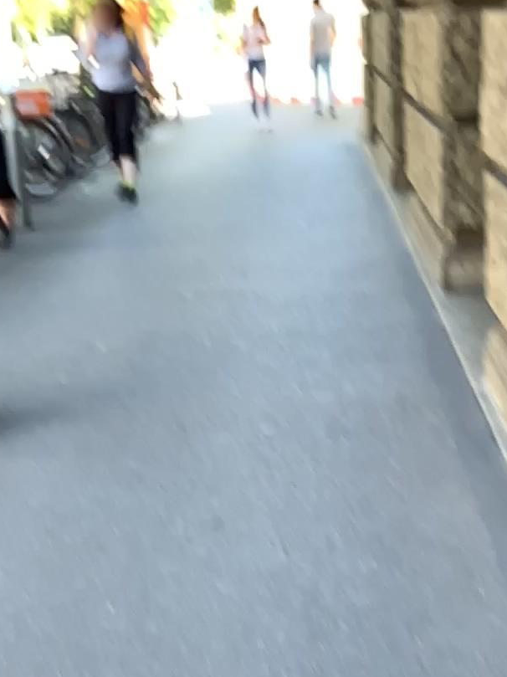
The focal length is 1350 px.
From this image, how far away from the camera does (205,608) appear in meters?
3.19

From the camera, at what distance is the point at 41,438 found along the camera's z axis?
4.65m

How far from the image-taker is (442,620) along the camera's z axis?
3.00m

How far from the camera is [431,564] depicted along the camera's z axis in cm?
333

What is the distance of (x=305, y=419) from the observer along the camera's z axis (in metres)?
4.63
